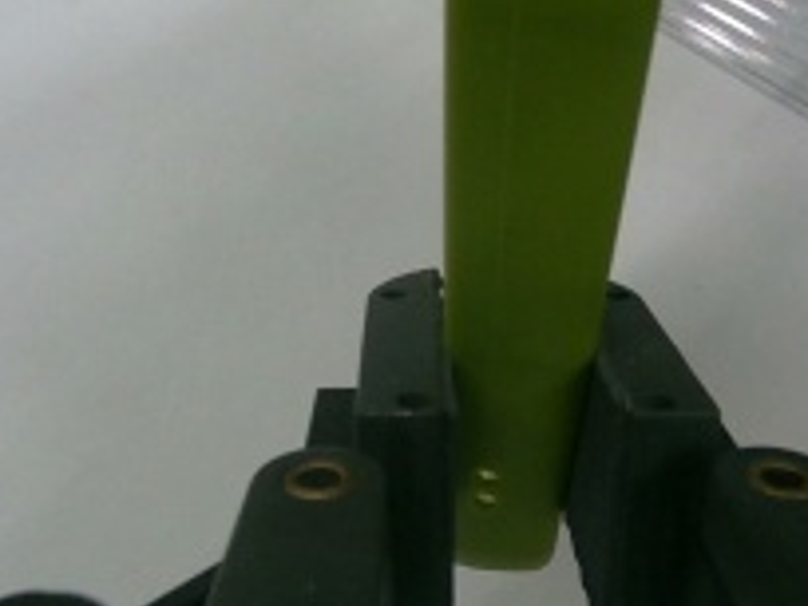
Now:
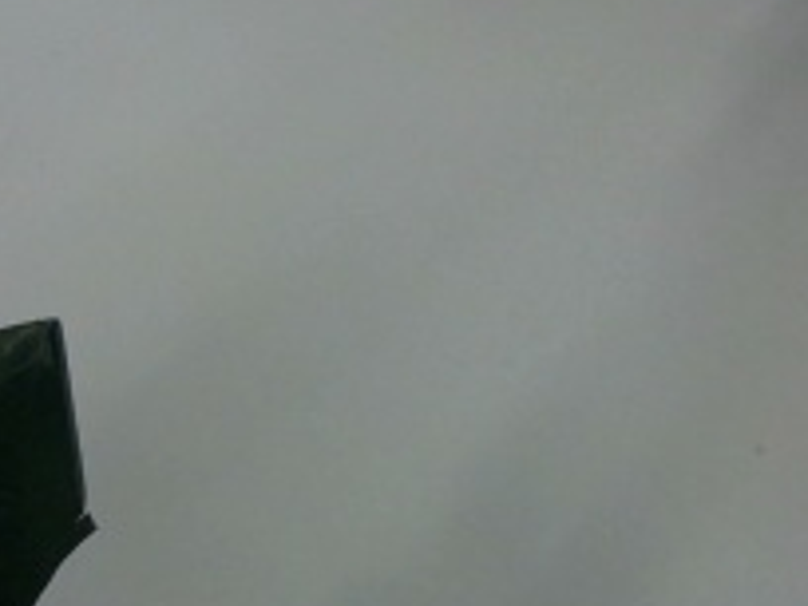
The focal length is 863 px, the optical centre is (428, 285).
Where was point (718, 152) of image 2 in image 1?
hidden
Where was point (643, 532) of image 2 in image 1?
out of view
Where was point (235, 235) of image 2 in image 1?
out of view
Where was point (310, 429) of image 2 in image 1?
out of view
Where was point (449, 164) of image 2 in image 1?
[109, 289]
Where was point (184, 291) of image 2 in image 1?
out of view
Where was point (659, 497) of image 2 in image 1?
out of view
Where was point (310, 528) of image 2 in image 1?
out of view
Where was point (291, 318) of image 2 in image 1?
out of view
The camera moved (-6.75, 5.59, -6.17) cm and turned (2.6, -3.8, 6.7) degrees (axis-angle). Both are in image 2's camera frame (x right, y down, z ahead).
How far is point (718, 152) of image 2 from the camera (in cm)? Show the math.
Match in image 1: hidden, so can't triangulate
Depth ≈ 26.9 cm
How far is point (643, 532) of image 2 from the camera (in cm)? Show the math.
Match in image 1: out of view, so can't triangulate
Depth ≈ 19.6 cm
